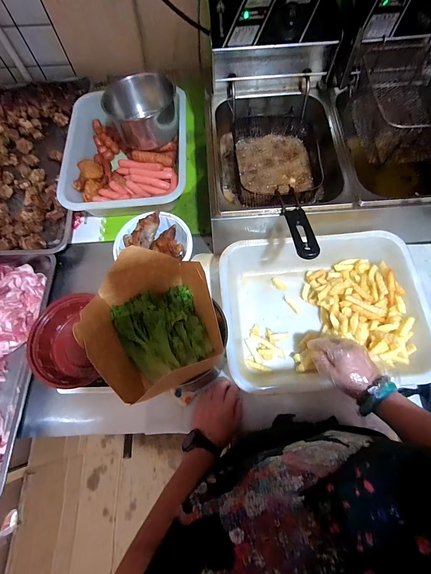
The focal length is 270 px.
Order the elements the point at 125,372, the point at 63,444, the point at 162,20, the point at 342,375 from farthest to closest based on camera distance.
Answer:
1. the point at 63,444
2. the point at 162,20
3. the point at 342,375
4. the point at 125,372

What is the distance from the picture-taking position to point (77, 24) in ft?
2.524

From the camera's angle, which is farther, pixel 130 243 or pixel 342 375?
pixel 130 243

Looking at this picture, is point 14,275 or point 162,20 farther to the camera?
point 162,20

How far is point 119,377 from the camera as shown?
14.31 inches

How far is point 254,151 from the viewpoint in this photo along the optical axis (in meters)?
0.663

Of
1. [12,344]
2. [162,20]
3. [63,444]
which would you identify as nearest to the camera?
[12,344]

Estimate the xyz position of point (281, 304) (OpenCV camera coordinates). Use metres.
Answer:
(0.146, 0.039, 0.602)

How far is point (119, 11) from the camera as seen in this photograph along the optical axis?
739 millimetres

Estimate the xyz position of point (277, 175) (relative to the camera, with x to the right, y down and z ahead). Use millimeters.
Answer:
(141, -255, 626)

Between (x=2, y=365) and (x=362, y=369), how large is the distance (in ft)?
2.271

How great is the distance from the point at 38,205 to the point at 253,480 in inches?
30.03

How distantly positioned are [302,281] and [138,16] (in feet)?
2.741

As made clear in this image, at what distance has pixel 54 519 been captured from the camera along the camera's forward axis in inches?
40.89

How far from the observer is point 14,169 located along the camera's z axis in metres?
0.742

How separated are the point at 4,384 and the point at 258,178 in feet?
2.292

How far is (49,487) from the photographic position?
3.397ft

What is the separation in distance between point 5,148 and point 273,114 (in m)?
0.735

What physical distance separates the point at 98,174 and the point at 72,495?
1217 millimetres

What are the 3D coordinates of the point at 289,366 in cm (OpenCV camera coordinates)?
(15.0, 16.2, 55.5)

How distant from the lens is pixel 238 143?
2.205ft

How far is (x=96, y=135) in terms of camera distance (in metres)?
0.760
